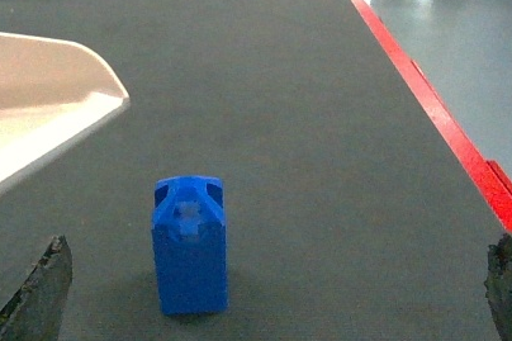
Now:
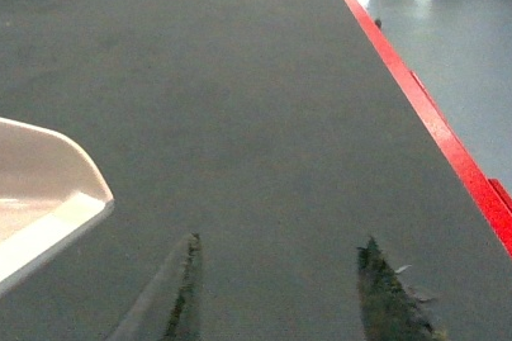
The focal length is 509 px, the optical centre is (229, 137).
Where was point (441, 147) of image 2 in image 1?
[441, 131]
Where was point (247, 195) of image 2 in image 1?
[249, 172]
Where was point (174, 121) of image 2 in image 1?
[176, 102]
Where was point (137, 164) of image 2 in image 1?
[140, 141]
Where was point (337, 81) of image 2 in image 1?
[339, 68]
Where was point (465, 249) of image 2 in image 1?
[463, 224]
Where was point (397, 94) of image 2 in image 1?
[397, 81]
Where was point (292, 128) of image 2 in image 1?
[293, 111]
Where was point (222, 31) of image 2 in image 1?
[225, 20]
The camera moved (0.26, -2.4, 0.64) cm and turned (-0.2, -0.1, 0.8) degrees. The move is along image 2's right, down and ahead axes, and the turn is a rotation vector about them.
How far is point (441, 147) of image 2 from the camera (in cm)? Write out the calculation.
Same point in image 1: (441, 131)
Lens distortion: small
Corrected for the turn = (441, 131) rotated by (0.2, 0.1, -0.8) degrees = (442, 126)
Disparity in y = 126 - 147 = -21 px
Pixels from centre = 126 - 137 = -11 px
Depth = (focal length × move down - pixels from centre × move ahead) / disparity = (509 × (-2.4) - (-11) × 0.64) / (-21) = (-1221.6 - (-7.04)) / (-21) = -1214.56 / (-21) = 57.8 cm
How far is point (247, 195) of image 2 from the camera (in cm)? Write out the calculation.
Same point in image 1: (249, 172)
Lens distortion: small
Corrected for the turn = (249, 172) rotated by (0.2, 0.1, -0.8) degrees = (250, 170)
Disparity in y = 170 - 195 = -25 px
Pixels from centre = 170 - 137 = 33 px
Depth = (focal length × move down - pixels from centre × move ahead) / disparity = (509 × (-2.4) - 33 × 0.64) / (-25) = (-1221.6 - 21.12) / (-25) = -1242.72 / (-25) = 49.7 cm
